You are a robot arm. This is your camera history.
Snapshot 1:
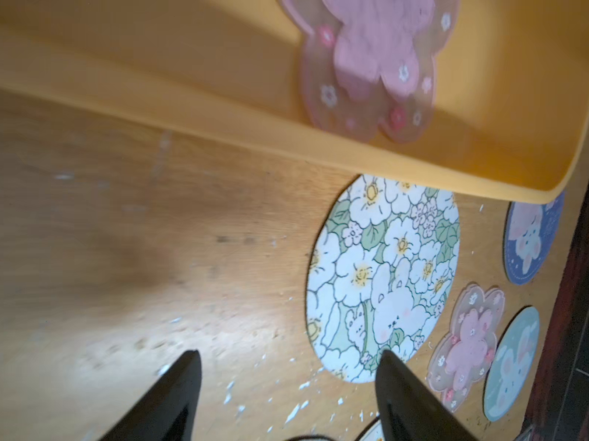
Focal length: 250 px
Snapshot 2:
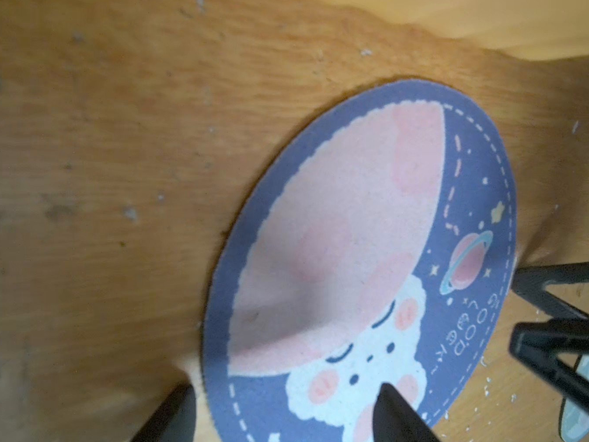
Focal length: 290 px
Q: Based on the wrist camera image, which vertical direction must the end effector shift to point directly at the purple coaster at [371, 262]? up
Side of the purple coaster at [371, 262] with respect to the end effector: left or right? right
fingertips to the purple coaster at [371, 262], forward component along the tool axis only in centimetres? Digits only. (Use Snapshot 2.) 3.5
